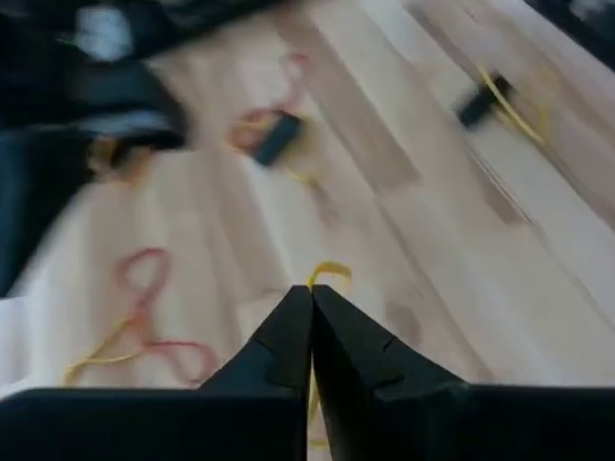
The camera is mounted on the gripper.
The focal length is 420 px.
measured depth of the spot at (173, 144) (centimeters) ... 21
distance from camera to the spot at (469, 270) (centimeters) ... 29
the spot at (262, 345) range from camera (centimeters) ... 7
